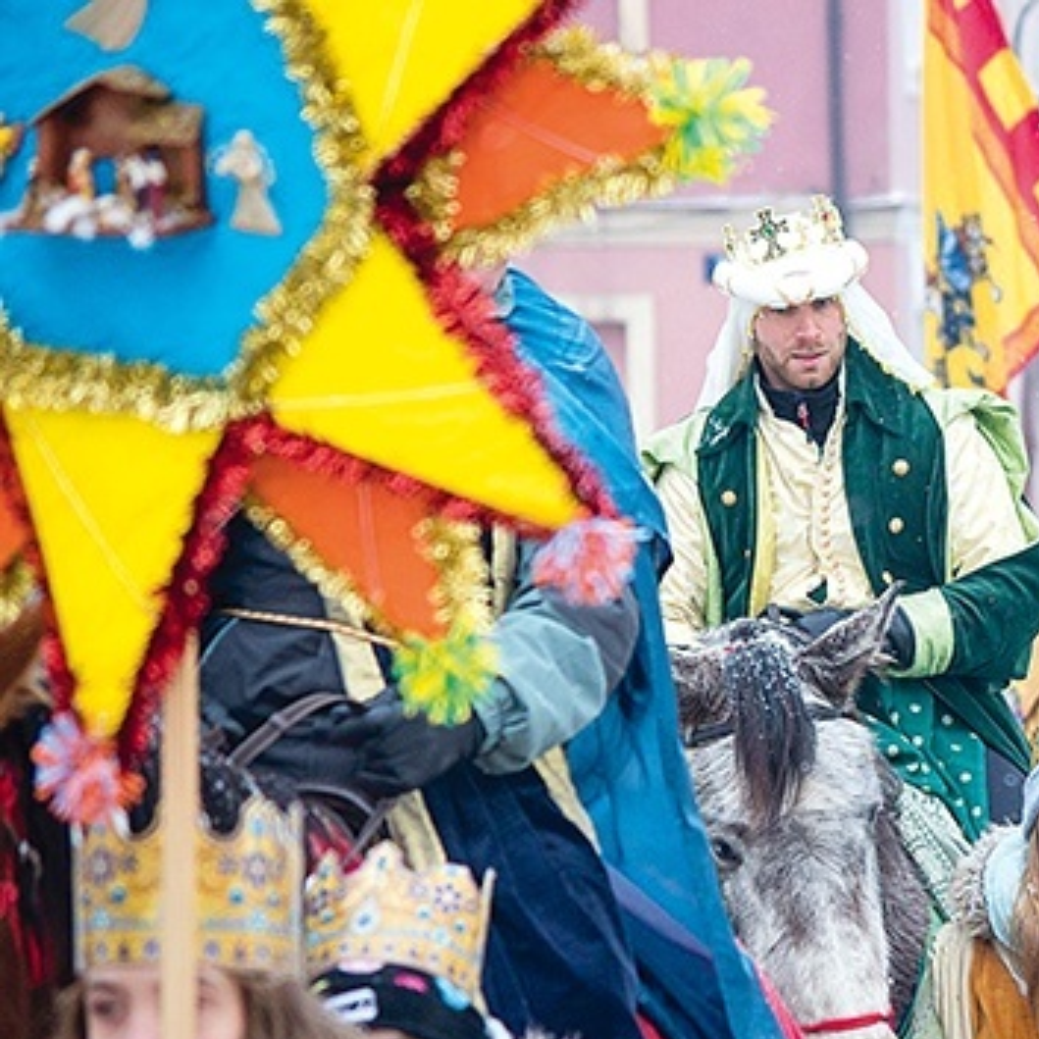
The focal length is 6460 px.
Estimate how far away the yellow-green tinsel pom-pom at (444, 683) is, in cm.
664.8
